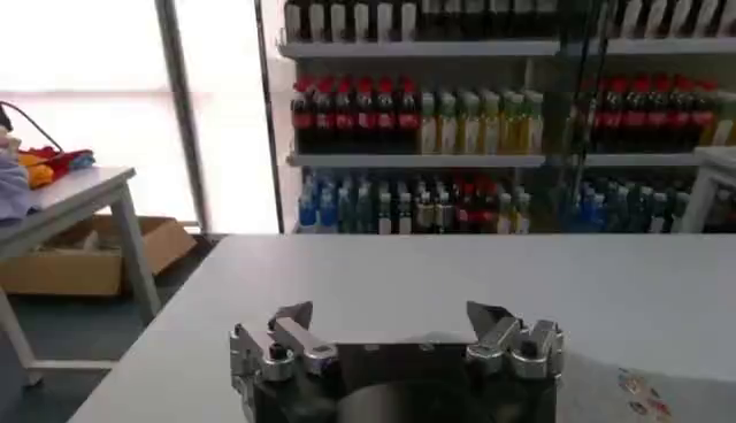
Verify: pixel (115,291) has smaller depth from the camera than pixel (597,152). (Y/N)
N
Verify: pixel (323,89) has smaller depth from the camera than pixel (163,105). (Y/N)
Y
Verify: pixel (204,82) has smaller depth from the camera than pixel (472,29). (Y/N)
N
